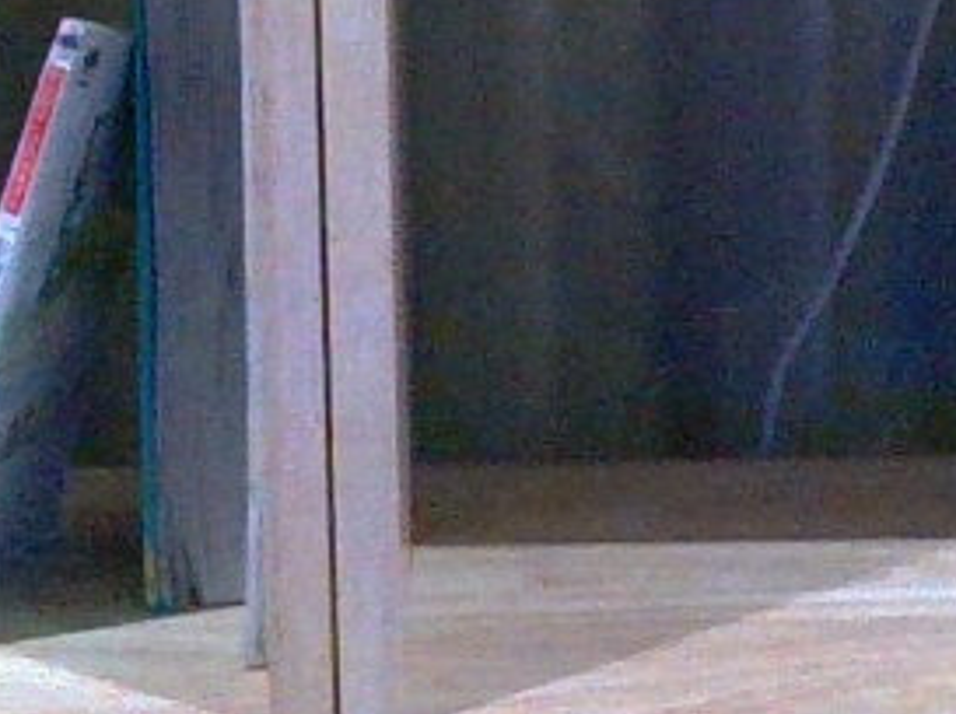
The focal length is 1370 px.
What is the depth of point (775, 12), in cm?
84.3
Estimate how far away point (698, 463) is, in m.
0.76
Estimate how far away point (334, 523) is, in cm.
37.8
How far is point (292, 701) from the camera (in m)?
0.38
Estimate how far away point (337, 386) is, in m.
0.38
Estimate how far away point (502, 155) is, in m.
0.74
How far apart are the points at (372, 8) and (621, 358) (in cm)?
51.3
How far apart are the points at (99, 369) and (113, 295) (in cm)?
2.7
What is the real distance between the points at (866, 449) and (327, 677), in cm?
45.0
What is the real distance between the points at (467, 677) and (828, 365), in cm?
40.9
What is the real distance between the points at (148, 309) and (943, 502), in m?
0.47
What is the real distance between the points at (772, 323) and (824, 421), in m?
0.11
